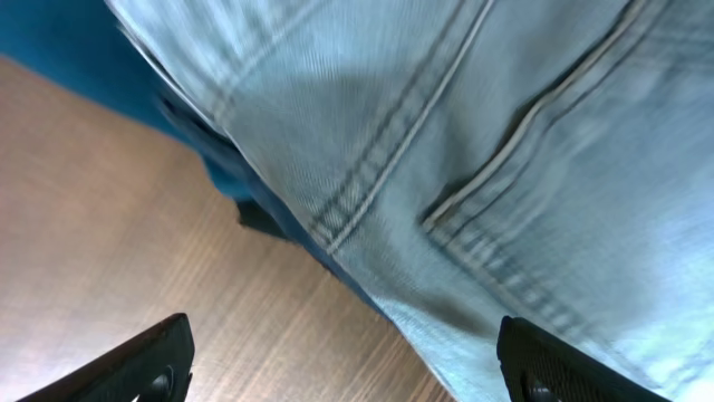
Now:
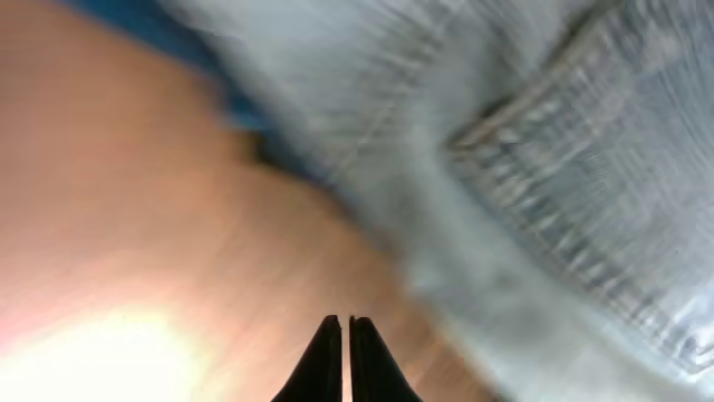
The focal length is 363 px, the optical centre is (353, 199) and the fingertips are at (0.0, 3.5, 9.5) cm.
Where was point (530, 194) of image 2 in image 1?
[497, 257]
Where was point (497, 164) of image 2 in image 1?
[464, 233]
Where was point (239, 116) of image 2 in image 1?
[234, 185]
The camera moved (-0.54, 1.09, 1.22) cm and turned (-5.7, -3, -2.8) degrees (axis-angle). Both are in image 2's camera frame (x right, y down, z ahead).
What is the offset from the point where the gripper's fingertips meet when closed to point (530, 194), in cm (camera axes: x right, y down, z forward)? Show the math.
Match in image 1: (497, 257)
Lens distortion: small
Corrected for the turn = (497, 257) rotated by (5.7, 3, 2.8) degrees = (515, 229)
Disparity in y = 229 - 194 = 35 px
Pixels from centre = 229 - 199 = 30 px
Depth = (focal length · move down - pixels from centre · move ahead) / disparity = (363 · 1.09 - 30 · 1.22) / 35 = (395.67 - 36.6) / 35 = 359.07 / 35 = 10.3 cm
Right of the camera = (x - centre x) · depth / focal length = (530 - 353) · 10.3 / 363 = 5.0 cm
Down from the camera = (y - centre y) · depth / focal length = (194 - 199) · 10.3 / 363 = -0.1 cm
Offset = (right, down, depth) - fingertips = (5.0, -0.1, 10.3) - (0.0, 3.5, 9.5) = (5.0, -3.6, 0.8) cm
Between the fingers? no
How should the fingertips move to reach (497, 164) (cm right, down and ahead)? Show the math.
Match in image 1: (464, 233)
Lens distortion: small
Corrected for the turn = (464, 233) rotated by (5.7, 3, 2.8) degrees = (484, 203)
Disparity in y = 203 - 164 = 39 px
Pixels from centre = 203 - 199 = 4 px
Depth = (focal length · move down - pixels from centre · move ahead) / disparity = (363 · 1.09 - 4 · 1.22) / 39 = (395.67 - 4.88) / 39 = 390.79 / 39 = 10.0 cm
Right of the camera = (x - centre x) · depth / focal length = (497 - 353) · 10.0 / 363 = 4.0 cm
Down from the camera = (y - centre y) · depth / focal length = (164 - 199) · 10.0 / 363 = -1.0 cm
Offset = (right, down, depth) - fingertips = (4.0, -1.0, 10.0) - (0.0, 3.5, 9.5) = (4.0, -4.5, 0.5) cm
Between the fingers? no
